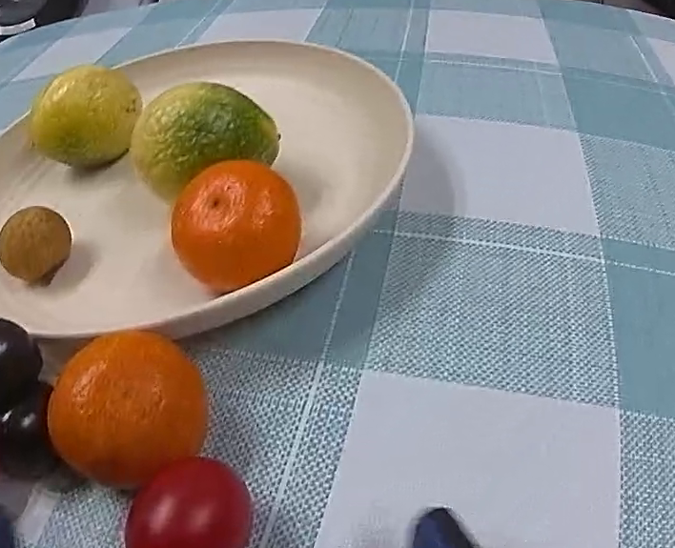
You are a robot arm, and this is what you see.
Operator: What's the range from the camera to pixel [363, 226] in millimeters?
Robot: 170 mm
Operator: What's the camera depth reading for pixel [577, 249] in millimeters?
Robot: 198 mm
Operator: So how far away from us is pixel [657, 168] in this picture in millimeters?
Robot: 232 mm
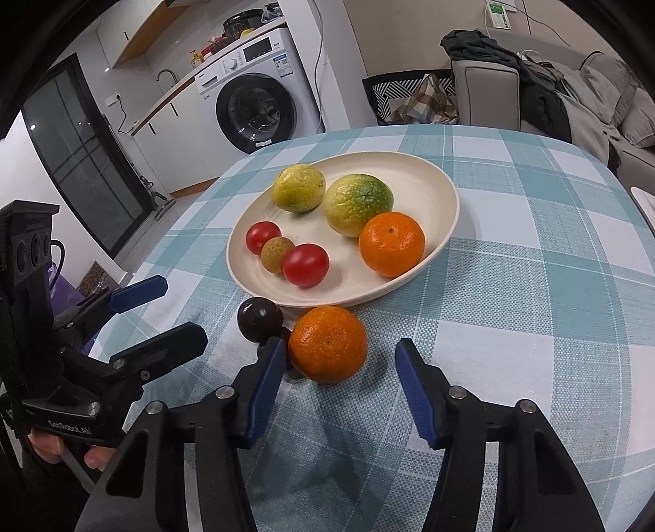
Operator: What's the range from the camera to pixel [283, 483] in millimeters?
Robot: 103 mm
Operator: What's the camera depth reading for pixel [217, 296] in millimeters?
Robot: 210 mm
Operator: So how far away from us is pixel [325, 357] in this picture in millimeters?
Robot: 114 mm
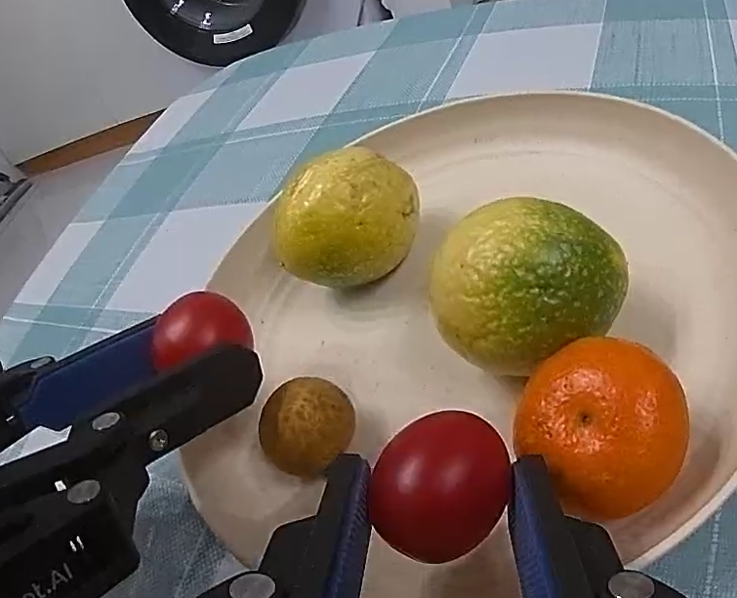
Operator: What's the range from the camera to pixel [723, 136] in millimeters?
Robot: 206 mm
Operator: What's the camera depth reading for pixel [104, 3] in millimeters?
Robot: 1308 mm
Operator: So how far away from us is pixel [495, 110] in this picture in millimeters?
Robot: 231 mm
